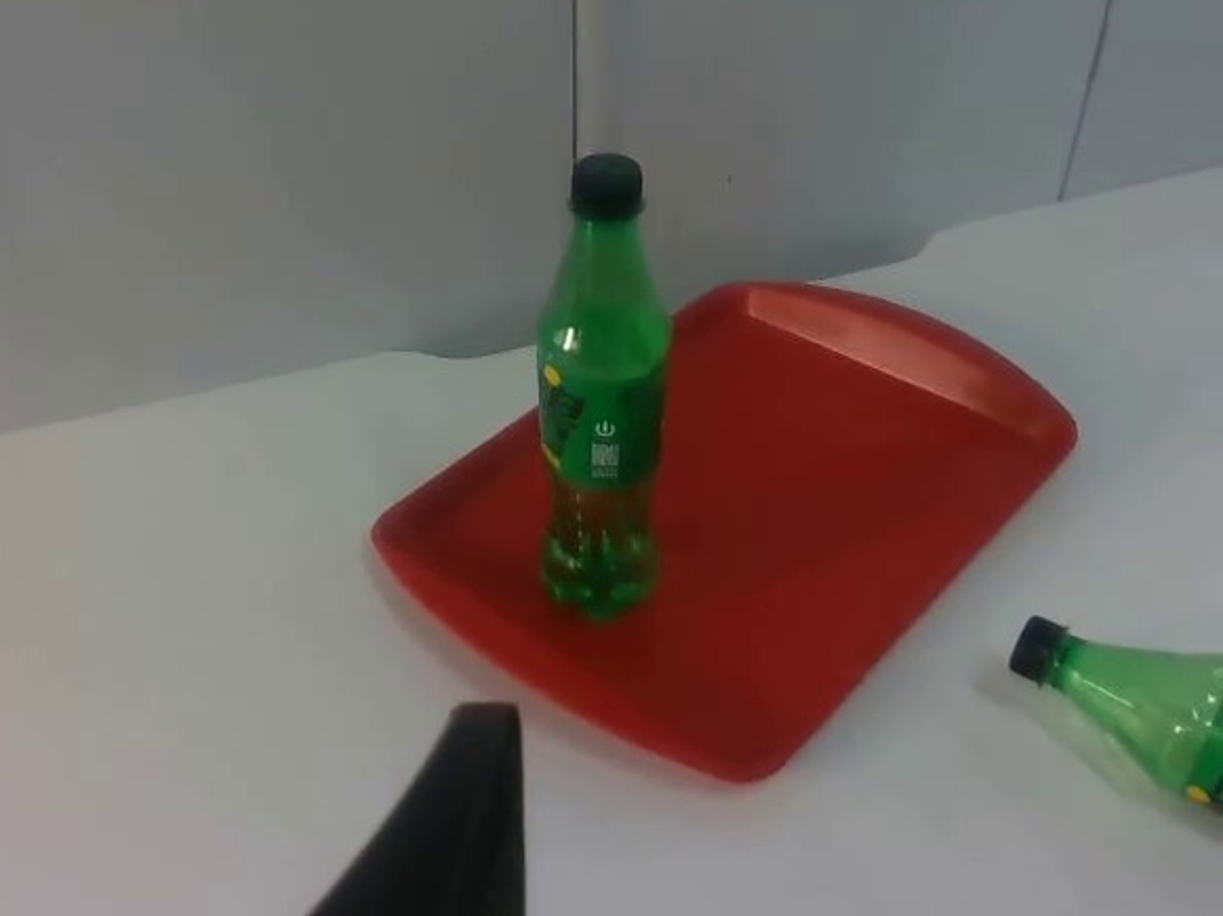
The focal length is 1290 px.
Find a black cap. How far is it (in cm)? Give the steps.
Position in the image: (607, 180)
Endpoints: (571, 186), (640, 186)
Size in the image = 640 - 571 = 69 px
Real size ≈ 2.8 cm
Depth = focal length × real size / size in the image = 1290 × 2.8 / 69 = 52.3 cm
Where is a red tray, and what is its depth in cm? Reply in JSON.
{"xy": [855, 443], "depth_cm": 76.4}
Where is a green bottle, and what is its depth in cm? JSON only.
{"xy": [1154, 700], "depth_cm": 55.7}
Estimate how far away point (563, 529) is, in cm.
63.0
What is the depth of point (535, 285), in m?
0.858
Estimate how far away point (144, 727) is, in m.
0.605
